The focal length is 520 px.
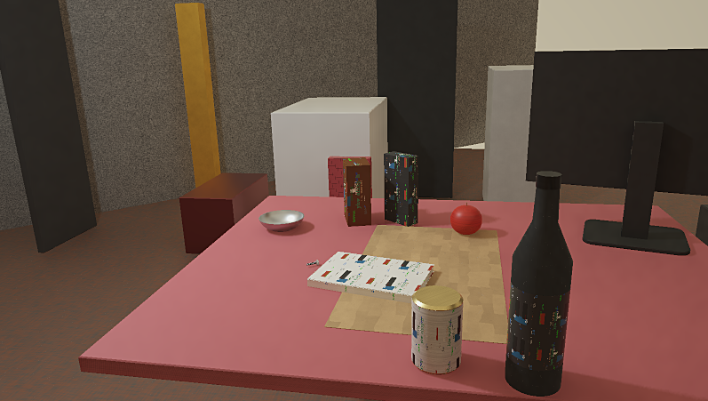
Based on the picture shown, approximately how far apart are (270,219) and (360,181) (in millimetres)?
267

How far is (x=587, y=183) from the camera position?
1269mm

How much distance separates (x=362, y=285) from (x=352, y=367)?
0.790 ft

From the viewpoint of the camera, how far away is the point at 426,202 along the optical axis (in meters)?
1.58

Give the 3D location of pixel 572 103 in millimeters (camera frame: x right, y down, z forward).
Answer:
(515, -228, 1235)

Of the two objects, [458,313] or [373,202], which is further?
[373,202]

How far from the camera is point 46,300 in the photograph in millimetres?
2387

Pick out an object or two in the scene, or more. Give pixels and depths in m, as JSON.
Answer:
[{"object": "bowl", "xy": [282, 219], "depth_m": 1.427}, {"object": "can", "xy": [436, 329], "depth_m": 0.741}, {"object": "bottle", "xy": [539, 297], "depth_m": 0.673}, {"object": "book", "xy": [372, 276], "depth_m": 1.049}]

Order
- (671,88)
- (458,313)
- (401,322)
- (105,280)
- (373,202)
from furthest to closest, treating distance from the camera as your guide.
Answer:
(105,280) > (373,202) > (671,88) > (401,322) > (458,313)

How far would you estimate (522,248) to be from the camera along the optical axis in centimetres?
68.4

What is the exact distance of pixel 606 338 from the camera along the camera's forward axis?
0.85m

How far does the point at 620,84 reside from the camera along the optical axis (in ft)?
3.88

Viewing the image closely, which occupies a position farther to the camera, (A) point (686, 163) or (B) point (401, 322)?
(A) point (686, 163)

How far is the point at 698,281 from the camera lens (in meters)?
1.03

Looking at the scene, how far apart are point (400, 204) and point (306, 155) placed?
165.6cm

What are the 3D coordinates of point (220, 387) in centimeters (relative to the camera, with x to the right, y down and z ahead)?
(-44.2, 61.9, 174.7)

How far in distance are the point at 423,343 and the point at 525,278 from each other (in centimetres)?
17.8

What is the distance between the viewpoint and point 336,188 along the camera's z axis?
9.294 ft
